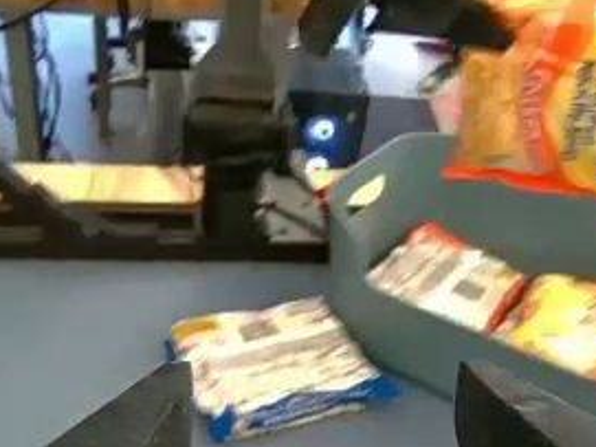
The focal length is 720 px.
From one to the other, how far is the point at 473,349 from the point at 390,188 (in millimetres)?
172

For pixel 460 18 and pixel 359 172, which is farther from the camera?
pixel 359 172

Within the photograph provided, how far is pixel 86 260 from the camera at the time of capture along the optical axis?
611 millimetres

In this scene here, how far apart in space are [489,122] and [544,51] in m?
0.053

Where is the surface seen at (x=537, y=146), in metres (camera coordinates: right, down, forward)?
(0.136, -0.043, 0.417)

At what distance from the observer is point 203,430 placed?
1.482 ft

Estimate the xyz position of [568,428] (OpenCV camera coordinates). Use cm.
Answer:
(3.1, 2.3, 8.0)

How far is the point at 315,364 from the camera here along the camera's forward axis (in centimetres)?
47.8

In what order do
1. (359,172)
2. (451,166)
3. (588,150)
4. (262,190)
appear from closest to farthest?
(588,150) → (451,166) → (359,172) → (262,190)

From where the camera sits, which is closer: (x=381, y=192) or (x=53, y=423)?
(x=53, y=423)

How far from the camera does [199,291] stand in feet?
1.922

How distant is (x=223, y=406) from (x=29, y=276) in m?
0.240

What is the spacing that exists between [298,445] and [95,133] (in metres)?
2.127

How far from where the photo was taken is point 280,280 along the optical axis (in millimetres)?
609

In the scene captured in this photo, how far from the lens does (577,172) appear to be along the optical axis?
1.338 ft

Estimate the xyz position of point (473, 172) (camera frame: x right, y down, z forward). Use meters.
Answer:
(0.110, -0.031, 0.458)

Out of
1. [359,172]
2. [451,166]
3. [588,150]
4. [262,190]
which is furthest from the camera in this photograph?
[262,190]

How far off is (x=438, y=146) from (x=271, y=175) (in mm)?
156

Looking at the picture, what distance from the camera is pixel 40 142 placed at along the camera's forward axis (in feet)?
5.520

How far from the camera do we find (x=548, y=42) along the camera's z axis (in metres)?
0.392

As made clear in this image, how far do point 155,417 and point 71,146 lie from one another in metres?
2.354

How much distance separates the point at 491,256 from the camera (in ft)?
2.003
